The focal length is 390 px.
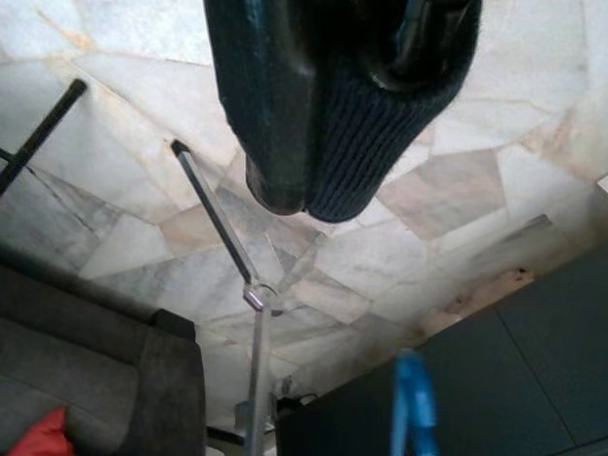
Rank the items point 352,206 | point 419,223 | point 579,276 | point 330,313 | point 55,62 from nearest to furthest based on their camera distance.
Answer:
point 352,206, point 55,62, point 579,276, point 419,223, point 330,313

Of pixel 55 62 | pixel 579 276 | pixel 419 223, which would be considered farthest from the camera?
pixel 419 223

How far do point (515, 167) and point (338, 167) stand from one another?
3.259 feet

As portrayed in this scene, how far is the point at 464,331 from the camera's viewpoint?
908 mm

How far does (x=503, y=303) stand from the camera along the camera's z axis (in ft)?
2.894

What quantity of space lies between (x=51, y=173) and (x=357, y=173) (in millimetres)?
919

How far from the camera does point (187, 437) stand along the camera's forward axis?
0.903m

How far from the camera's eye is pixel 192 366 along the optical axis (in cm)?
104.1

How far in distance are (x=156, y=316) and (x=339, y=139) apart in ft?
3.725

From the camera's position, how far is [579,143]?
895 millimetres

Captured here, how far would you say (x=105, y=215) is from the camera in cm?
88.4

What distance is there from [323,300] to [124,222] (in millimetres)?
591

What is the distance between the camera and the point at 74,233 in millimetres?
907

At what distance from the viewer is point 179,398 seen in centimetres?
94.7

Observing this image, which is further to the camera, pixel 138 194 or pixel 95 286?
pixel 95 286

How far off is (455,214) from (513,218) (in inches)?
6.69

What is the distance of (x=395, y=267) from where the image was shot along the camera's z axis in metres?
1.105

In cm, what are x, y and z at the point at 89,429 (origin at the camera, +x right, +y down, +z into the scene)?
(-43.4, 40.6, 77.0)

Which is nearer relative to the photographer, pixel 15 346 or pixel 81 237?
pixel 15 346

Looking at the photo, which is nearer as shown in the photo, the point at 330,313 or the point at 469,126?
the point at 469,126

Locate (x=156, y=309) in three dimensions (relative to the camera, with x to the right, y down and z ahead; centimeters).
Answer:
(-42.3, 23.3, 110.9)

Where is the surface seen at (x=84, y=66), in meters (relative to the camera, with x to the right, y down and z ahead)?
(-0.386, -0.283, 0.683)

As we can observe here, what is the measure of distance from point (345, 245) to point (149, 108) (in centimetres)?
56.5
